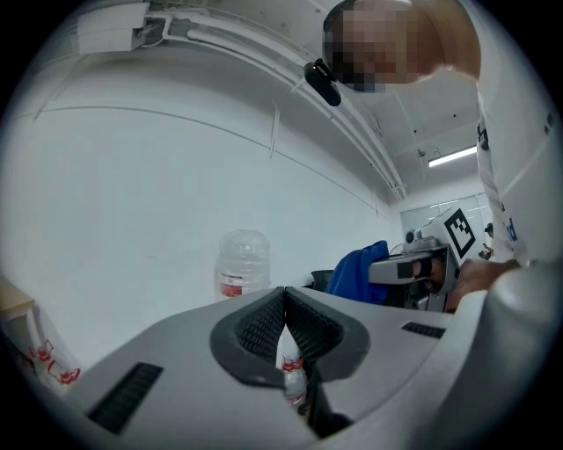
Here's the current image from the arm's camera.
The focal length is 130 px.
Prompt: Would you say point 215,251 or the bottle located at 241,261 is farther from the camera?
Response: point 215,251

Prompt: Does point 174,159 appear deeper in the image than point 325,167?
Response: No

Prompt: At what distance from the camera does point 336,233 appear? Give it in meters. Digits only.
Response: 1.353

Prompt: How far away does point 175,250 sit from the point where this was shot? Give it in meters. Digits only.
Response: 0.561

Prompt: Between point 178,223 and the bottle located at 241,261, how far is it? Give it in meters. Digits only.
Response: 0.412

Prompt: Distance between point 174,159 and point 215,251 please
Give it in meters. Digits only.
Response: 0.596

Prompt: What is the direct line distance between point 336,233 and point 186,308? Give it in meters. Digits only.
Response: 1.399

Prompt: depth from camera for point 178,223
Give it in meters. Digits only.
Response: 0.589

